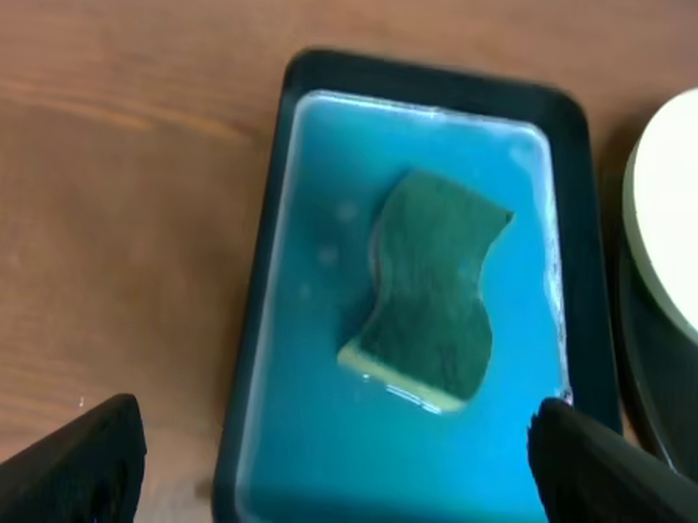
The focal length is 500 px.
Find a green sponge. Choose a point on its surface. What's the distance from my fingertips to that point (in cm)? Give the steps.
Where the fingertips would meet: at (333, 423), depth ~ 9.5 cm
Green sponge: at (421, 345), depth ~ 25.3 cm
Ahead = object depth - fingertip depth = 25.3 - 9.5 = 15.8 cm
Right of the fingertips ~ 4.3 cm
Down from the fingertips ~ 1.7 cm
Total distance = sqrt(ahead**2 + right**2 + down**2) = sqrt(15.8**2 + 4.3**2 + 1.7**2) = 16.5 cm
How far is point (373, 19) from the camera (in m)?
0.372
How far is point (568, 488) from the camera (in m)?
0.082
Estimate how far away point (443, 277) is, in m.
0.271
